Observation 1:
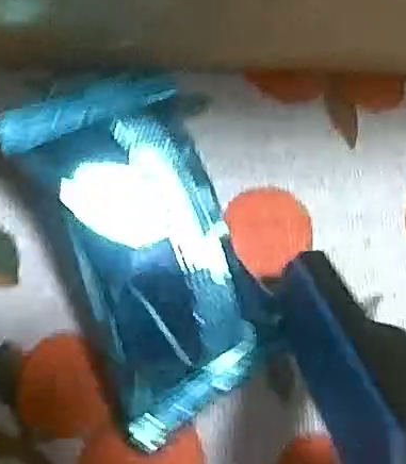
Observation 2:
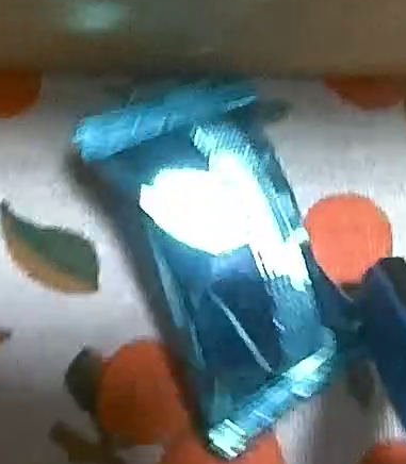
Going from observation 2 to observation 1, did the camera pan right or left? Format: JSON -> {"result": "right"}
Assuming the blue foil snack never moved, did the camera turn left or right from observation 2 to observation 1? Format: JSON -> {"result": "right"}
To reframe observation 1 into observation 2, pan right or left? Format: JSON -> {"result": "left"}
